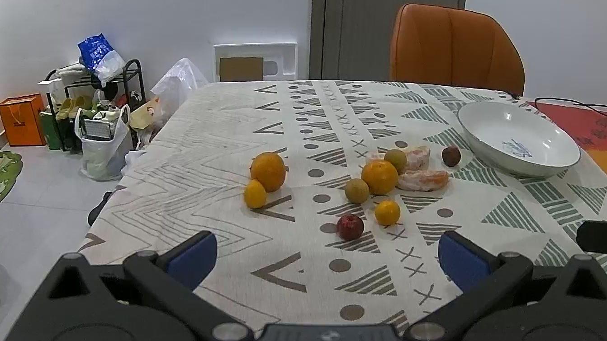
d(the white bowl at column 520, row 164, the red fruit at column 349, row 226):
25 centimeters.
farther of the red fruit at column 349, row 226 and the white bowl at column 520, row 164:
The white bowl.
